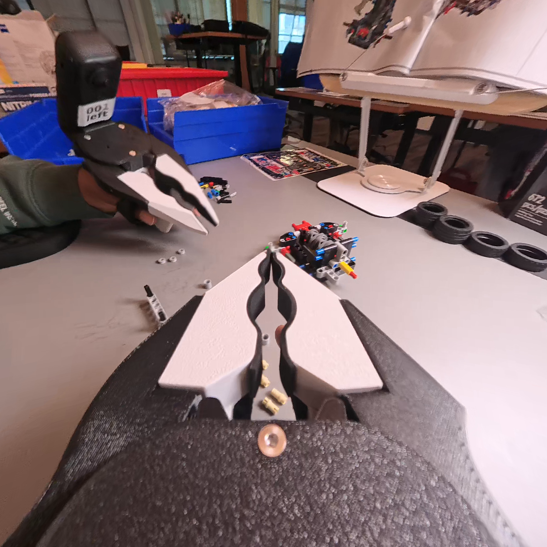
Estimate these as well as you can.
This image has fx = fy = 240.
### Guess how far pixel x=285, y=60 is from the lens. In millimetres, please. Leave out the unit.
3523

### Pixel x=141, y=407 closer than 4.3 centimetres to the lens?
no

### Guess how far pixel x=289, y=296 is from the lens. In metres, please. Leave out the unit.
0.099

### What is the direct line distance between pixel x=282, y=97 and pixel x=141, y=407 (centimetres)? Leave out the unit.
287.6

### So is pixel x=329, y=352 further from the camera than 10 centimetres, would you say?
no

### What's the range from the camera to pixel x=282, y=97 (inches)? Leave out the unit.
91.8

